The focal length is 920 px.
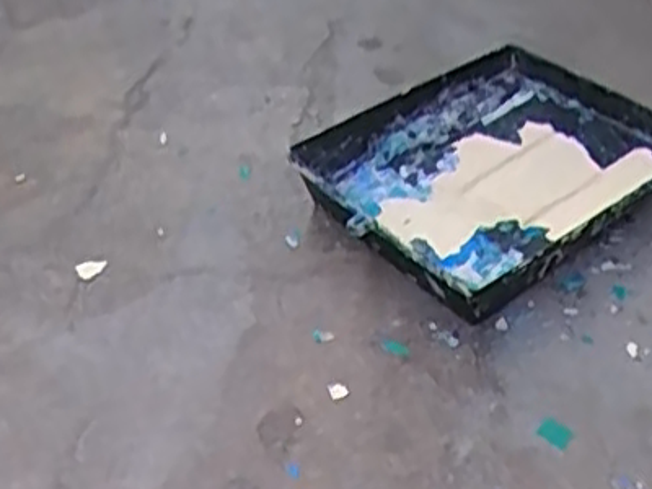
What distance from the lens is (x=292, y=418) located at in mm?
794

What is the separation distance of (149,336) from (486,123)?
51.7 cm

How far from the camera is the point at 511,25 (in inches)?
57.64

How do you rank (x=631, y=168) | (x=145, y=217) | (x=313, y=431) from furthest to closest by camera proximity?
1. (x=145, y=217)
2. (x=631, y=168)
3. (x=313, y=431)

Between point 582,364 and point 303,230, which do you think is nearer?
point 582,364

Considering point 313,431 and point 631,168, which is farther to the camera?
point 631,168

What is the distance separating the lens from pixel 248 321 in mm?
908

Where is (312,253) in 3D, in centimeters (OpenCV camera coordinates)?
(-1.5, 1.0, 101.7)

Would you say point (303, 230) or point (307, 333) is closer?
point (307, 333)

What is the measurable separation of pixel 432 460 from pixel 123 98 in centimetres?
91.9

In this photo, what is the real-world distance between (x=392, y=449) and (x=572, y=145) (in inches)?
18.37

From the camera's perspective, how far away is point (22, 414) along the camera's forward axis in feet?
2.716

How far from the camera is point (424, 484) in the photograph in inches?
28.90

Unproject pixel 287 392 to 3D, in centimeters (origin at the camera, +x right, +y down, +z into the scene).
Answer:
(-3.4, 13.2, 81.7)

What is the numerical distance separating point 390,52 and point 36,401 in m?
0.818

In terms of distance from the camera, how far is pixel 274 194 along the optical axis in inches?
43.36

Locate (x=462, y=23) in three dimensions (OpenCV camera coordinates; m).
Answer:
(0.216, -0.350, 1.453)

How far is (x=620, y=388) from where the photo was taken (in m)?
0.807

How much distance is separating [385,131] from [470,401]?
1.395ft

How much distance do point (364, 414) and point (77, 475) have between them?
247 millimetres

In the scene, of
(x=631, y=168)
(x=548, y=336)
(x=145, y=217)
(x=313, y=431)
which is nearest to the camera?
(x=313, y=431)

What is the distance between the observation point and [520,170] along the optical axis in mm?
1048

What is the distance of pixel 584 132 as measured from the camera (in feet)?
3.549
